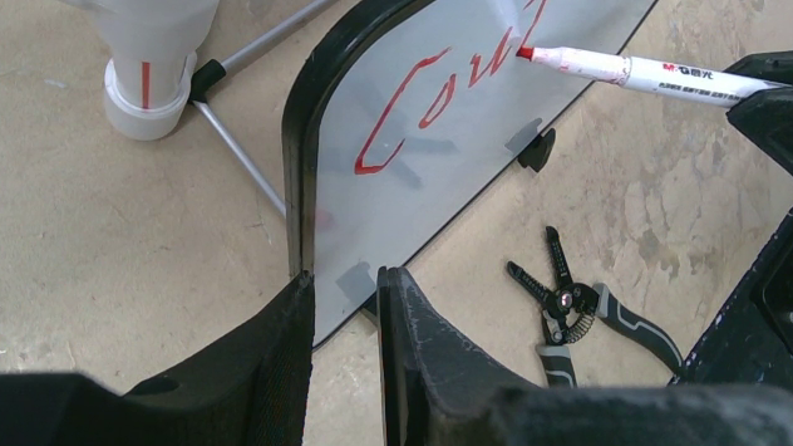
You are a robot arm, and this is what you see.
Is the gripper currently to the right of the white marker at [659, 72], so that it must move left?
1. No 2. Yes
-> 1.
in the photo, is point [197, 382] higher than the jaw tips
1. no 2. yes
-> 1.
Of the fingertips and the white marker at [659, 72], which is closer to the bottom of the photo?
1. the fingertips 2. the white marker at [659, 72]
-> 1.
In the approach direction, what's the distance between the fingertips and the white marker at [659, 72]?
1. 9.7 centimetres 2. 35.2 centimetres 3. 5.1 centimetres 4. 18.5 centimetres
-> 3.
